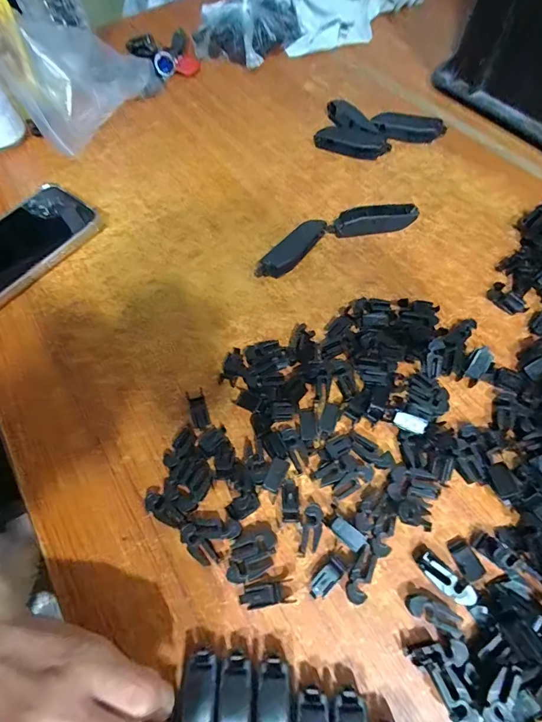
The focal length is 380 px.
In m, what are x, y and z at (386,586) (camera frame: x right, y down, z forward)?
(0.064, 0.126, 0.211)

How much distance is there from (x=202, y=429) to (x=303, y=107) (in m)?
0.39

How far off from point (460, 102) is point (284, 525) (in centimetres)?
48.0

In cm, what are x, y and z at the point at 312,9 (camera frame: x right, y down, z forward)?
(5.5, -47.6, 51.2)

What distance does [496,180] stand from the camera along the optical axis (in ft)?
1.19

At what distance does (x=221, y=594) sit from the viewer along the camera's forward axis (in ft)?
0.70

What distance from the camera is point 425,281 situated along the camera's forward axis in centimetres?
30.8

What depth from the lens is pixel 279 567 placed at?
0.715 ft

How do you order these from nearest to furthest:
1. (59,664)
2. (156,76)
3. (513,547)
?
1. (59,664)
2. (513,547)
3. (156,76)

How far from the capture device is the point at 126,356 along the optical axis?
29.0 cm

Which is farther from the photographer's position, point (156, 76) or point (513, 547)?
point (156, 76)

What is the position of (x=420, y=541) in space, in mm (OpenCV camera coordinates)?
(87, 105, 221)

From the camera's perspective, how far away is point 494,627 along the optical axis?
0.637 ft

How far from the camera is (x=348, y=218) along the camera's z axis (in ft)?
1.07

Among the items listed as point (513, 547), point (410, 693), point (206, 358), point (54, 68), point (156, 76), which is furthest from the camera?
point (156, 76)

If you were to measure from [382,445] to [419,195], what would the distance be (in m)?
0.25

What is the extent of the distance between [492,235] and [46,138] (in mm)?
459

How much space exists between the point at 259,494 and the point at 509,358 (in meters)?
0.20

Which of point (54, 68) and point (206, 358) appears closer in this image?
point (206, 358)

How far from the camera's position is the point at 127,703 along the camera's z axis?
145 millimetres

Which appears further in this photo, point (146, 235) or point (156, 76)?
point (156, 76)

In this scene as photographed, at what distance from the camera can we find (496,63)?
38.2 cm

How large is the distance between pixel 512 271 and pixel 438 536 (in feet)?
0.70
